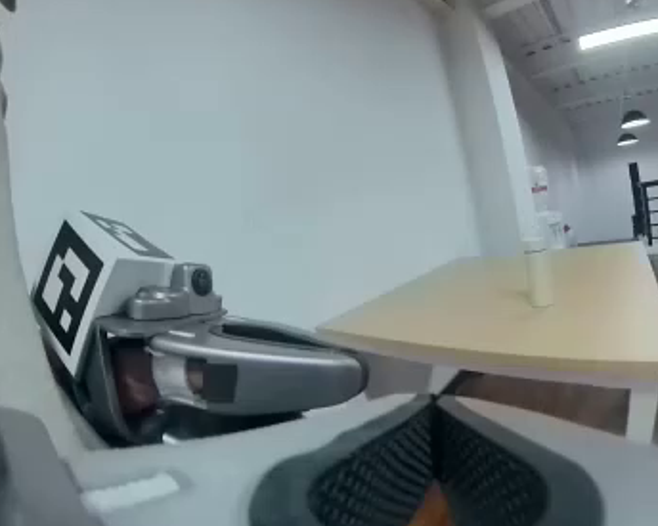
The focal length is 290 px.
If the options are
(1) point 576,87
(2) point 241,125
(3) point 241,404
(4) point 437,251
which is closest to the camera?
(3) point 241,404

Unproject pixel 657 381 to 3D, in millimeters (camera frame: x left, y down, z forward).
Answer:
(-477, 198, 234)

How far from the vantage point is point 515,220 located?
1656 millimetres

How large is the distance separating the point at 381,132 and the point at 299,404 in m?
1.364

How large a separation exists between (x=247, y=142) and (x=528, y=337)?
984mm

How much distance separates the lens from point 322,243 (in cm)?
108.2

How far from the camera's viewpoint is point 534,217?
185.7 cm

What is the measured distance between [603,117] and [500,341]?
6.177m

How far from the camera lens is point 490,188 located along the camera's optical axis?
68.37 inches

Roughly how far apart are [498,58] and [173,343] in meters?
2.676

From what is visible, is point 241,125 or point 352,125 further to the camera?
point 352,125

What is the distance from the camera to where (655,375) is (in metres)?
0.236

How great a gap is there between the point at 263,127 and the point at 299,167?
18.6 cm

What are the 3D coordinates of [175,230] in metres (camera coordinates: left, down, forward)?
(0.430, -0.086, 0.819)

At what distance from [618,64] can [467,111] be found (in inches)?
149.23

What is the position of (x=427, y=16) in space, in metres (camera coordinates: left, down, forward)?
(-0.561, -1.786, 1.611)

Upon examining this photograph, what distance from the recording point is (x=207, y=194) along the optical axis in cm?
87.2

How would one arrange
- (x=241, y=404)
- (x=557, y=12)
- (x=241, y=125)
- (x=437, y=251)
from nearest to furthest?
(x=241, y=404) → (x=241, y=125) → (x=437, y=251) → (x=557, y=12)

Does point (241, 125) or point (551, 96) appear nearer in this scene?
point (241, 125)

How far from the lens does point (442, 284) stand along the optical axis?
43.46 inches

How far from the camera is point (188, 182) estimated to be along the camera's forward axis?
84.3 cm

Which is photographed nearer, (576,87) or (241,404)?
(241,404)

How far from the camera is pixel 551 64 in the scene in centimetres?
253.6
